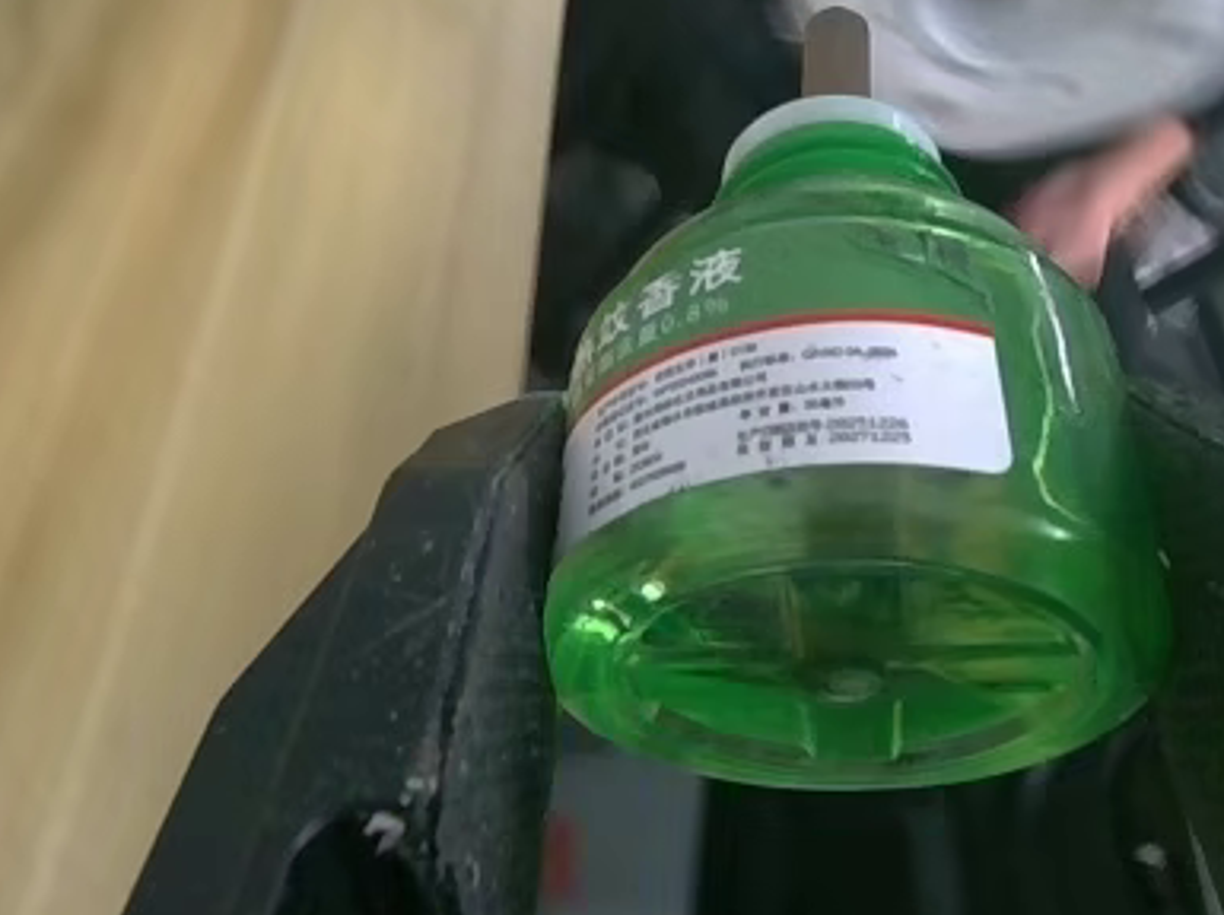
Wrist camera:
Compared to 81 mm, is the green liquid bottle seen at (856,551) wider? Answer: no
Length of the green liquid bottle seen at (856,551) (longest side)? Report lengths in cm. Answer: 5.6
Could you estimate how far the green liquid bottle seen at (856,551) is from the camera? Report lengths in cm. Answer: 7.1
